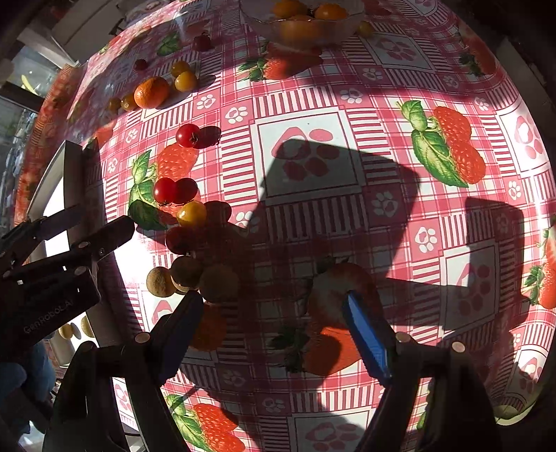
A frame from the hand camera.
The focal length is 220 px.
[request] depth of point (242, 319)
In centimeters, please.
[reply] 14.6
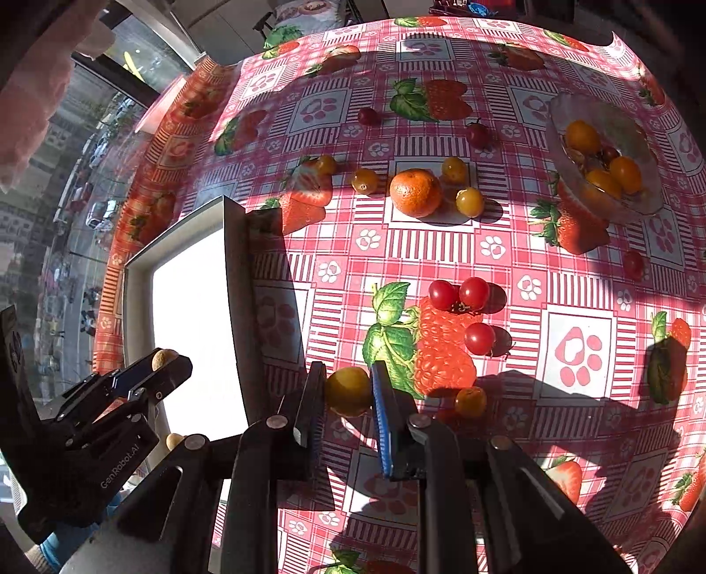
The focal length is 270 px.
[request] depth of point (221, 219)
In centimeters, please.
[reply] 25.8
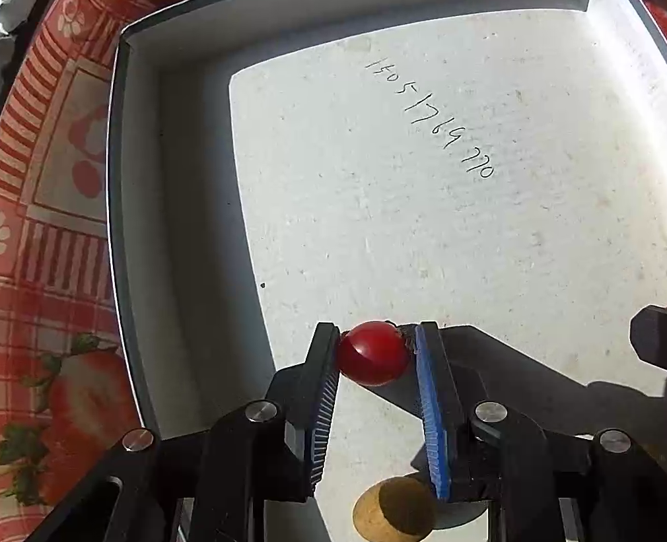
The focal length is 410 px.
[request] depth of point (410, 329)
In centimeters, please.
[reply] 13.2
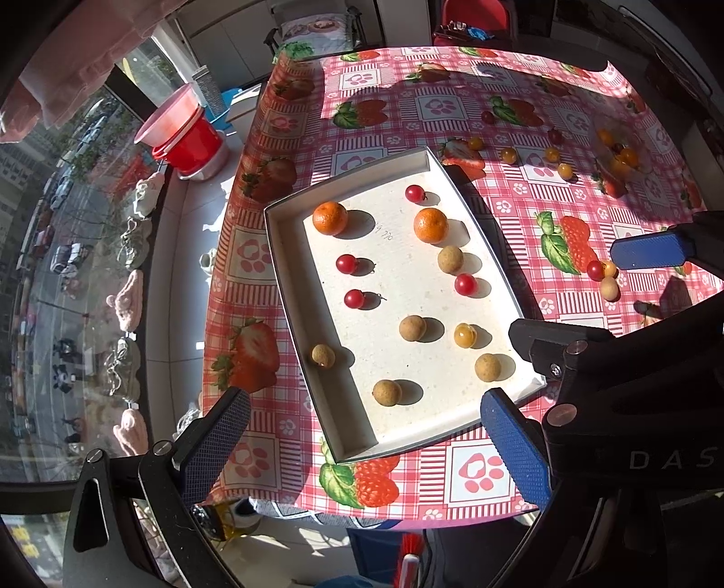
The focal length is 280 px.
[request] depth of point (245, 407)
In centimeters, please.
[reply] 10.8
